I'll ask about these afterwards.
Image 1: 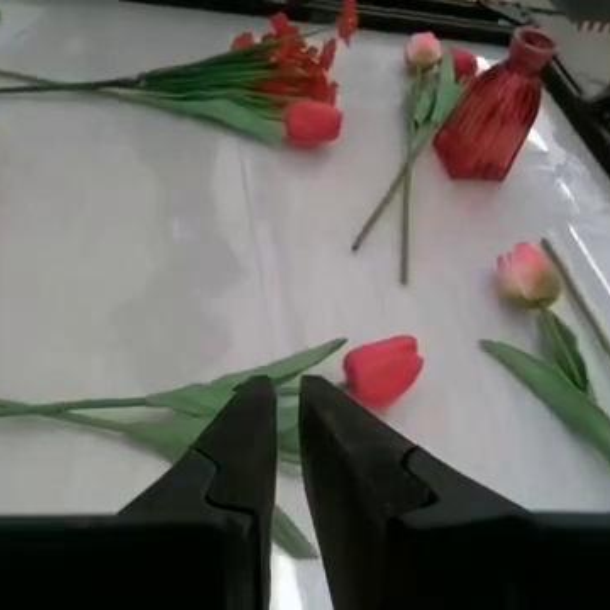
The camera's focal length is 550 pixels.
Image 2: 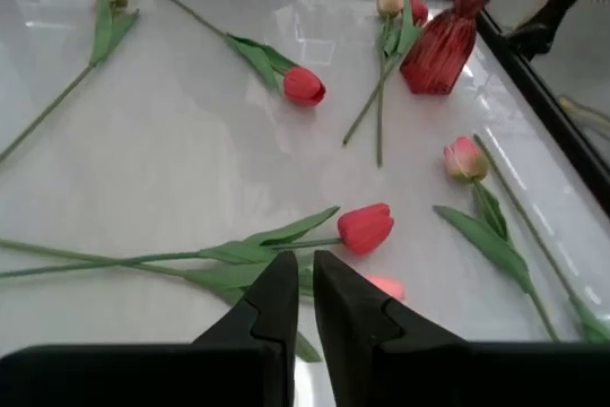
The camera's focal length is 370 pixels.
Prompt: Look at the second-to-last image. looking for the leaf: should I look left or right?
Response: right

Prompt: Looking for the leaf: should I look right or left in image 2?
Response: right

